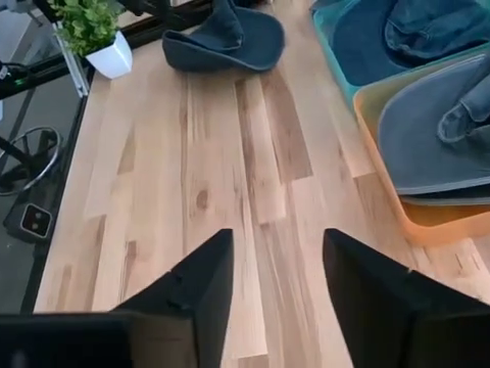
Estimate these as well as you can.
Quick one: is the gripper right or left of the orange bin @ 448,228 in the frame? Left.
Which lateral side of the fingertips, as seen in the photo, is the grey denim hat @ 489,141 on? Right.
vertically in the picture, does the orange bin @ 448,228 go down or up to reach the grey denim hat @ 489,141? Up.
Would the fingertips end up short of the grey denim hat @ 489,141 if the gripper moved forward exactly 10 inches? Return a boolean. False
